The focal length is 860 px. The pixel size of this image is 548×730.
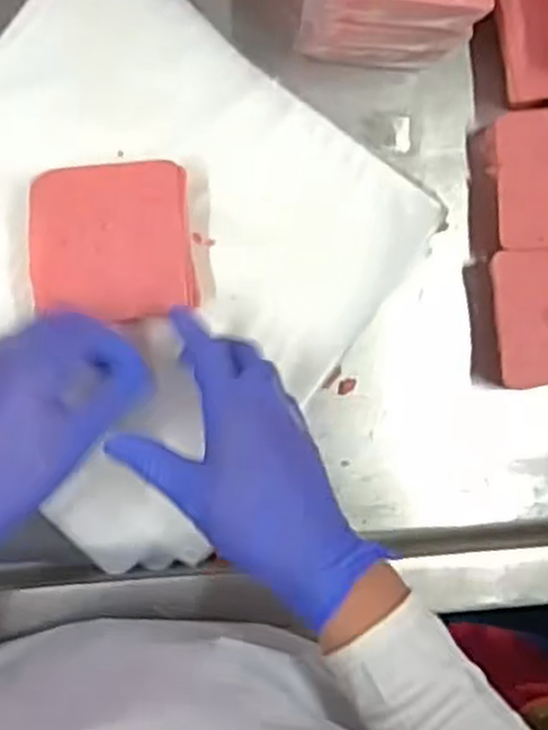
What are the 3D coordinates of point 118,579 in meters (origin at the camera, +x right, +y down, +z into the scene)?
(-0.093, 0.128, 0.511)

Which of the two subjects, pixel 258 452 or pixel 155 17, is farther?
pixel 155 17

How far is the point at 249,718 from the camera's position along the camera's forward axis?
1.080 feet

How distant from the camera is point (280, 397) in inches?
18.61

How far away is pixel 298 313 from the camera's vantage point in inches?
21.56

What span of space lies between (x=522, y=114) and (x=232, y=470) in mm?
318

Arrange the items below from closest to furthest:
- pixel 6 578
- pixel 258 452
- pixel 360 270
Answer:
pixel 258 452 < pixel 6 578 < pixel 360 270

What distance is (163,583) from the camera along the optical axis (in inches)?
19.84

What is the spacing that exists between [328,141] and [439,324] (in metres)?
0.142

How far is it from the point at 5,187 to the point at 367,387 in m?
0.264

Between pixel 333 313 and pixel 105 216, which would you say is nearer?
pixel 105 216

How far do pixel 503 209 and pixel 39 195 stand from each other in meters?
0.292

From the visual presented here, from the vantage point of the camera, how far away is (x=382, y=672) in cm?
39.2

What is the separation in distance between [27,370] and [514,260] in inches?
12.35

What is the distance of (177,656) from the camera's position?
0.380 meters

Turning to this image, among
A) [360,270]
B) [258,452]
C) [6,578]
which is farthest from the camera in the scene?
[360,270]

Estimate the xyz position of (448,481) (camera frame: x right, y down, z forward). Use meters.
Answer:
(0.114, 0.077, 0.574)

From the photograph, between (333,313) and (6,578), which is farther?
(333,313)

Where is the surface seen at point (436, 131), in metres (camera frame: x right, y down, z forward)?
(0.110, -0.159, 0.589)

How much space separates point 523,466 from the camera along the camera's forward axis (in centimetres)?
58.4

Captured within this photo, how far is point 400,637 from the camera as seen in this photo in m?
0.396

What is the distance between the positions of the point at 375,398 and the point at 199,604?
0.572 ft

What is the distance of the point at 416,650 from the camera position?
396 millimetres
